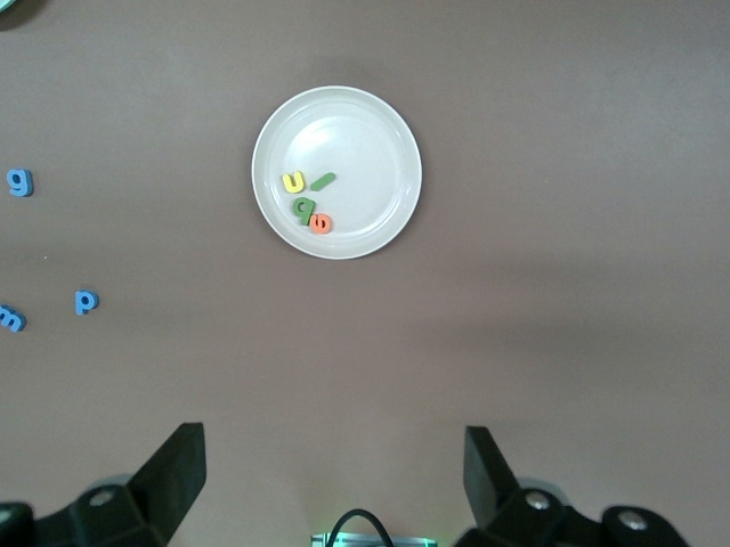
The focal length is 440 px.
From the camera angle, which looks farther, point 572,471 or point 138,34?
point 572,471

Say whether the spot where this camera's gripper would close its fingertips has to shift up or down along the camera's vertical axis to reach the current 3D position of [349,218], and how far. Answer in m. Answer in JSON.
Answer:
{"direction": "up", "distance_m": 0.130}

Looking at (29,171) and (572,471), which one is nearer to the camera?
(29,171)

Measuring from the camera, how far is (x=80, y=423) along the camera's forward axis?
63.8 cm

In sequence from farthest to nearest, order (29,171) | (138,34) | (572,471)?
(572,471), (29,171), (138,34)

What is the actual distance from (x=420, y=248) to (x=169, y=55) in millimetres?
374

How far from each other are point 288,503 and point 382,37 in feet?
2.146

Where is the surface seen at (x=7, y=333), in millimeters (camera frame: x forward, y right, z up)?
(603, -497, -80)

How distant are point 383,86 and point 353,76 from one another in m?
0.037

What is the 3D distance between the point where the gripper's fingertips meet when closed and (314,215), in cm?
40.7

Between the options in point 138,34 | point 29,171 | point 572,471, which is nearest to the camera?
point 138,34

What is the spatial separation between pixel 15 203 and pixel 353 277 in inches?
17.29

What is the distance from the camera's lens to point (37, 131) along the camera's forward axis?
53.2 cm

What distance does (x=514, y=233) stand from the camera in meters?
0.552

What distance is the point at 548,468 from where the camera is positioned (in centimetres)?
63.8

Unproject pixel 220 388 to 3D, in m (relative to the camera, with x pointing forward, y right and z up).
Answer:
(0.618, -0.207, -0.158)

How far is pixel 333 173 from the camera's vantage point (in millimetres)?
534

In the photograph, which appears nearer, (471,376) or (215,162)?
(215,162)

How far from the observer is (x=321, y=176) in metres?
0.534

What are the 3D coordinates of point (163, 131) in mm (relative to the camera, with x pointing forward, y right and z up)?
(529, -246, 174)

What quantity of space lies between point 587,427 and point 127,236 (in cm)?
67.7

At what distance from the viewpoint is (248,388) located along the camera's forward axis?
616 millimetres

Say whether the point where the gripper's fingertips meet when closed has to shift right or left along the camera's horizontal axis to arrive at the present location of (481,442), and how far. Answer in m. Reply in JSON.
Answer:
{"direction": "right", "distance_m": 0.045}

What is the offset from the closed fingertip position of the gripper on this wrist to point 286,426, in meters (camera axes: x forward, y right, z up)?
(0.467, -0.105, -0.157)

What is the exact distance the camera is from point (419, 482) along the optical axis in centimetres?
64.9

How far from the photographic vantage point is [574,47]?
497 millimetres

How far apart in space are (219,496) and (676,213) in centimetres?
74.6
